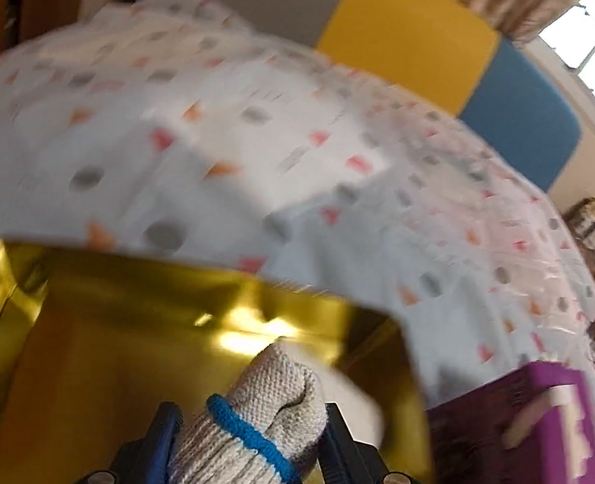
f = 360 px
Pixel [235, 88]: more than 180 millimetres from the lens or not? yes
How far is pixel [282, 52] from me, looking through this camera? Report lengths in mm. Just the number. 717
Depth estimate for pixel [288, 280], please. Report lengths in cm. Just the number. 29.4
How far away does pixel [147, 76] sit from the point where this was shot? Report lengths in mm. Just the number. 400
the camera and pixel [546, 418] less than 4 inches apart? no
